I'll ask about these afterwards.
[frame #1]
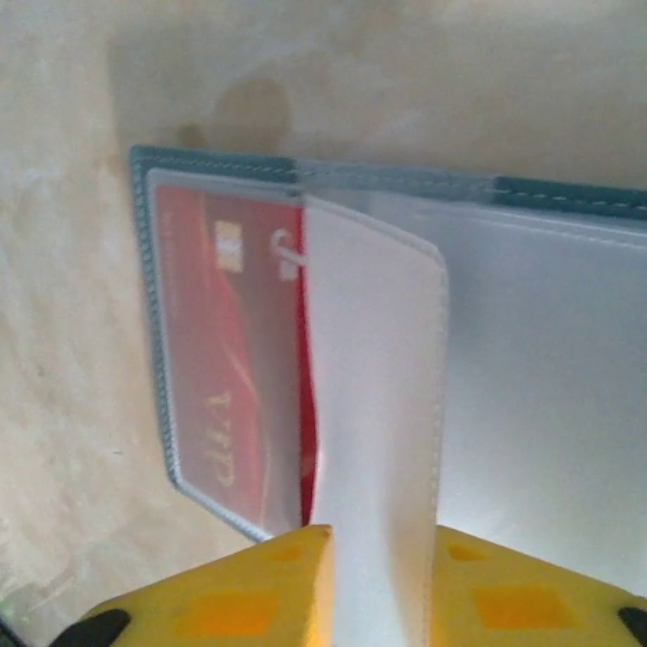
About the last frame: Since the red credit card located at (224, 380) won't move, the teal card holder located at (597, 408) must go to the left in the image to meet it.
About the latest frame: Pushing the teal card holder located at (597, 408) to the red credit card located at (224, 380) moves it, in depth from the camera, farther
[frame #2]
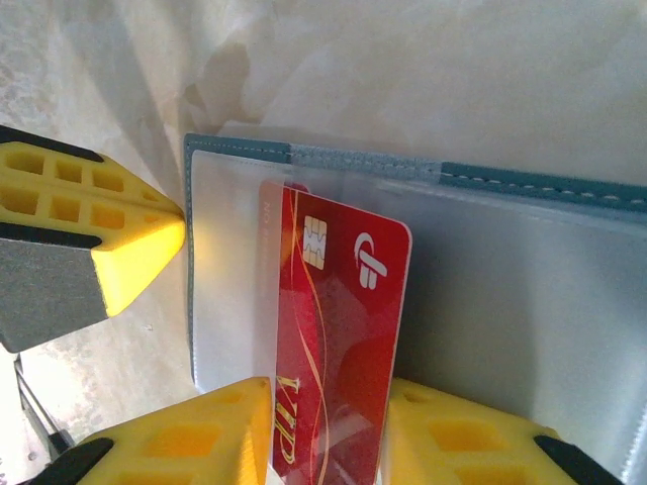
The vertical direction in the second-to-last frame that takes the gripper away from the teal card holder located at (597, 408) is down.
